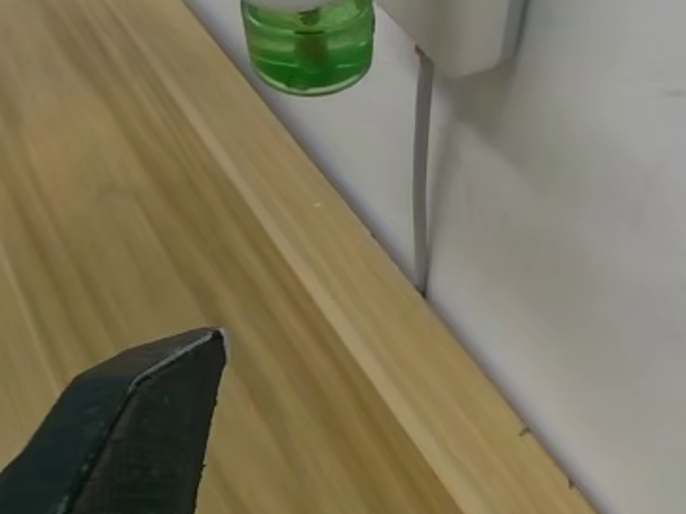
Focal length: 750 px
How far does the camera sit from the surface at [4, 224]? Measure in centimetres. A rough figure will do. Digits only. 45
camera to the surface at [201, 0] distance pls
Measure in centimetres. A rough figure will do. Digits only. 63
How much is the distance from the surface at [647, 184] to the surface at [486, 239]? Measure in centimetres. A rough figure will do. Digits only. 13
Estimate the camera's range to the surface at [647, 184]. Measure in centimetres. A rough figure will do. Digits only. 24
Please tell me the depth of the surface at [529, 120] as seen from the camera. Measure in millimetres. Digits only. 288
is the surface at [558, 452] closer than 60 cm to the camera yes
